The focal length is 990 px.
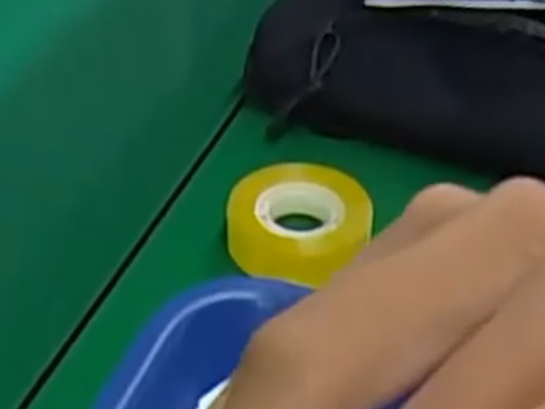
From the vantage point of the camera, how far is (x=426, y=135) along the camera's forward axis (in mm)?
462

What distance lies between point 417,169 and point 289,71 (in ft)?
0.249

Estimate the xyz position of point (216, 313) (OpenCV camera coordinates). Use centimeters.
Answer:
(-1.9, 3.7, 34.0)

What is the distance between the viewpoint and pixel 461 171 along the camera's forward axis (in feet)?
1.525

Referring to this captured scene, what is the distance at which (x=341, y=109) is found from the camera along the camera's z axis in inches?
18.33

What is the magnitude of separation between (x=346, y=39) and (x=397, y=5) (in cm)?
3.2

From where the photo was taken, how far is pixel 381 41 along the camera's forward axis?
470 mm

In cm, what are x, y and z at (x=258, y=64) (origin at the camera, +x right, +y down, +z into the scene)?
(-0.7, -6.9, 48.8)

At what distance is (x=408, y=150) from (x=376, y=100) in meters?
0.028

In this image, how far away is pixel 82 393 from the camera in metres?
0.349

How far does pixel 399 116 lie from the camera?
0.461 meters

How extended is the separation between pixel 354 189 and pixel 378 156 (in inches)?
2.28

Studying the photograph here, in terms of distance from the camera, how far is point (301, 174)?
0.418 metres

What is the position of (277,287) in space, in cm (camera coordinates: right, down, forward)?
(0.1, 2.9, 34.7)

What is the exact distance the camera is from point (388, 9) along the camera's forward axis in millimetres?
481

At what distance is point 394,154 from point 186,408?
0.617 ft

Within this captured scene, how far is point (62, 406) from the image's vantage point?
1.126 feet
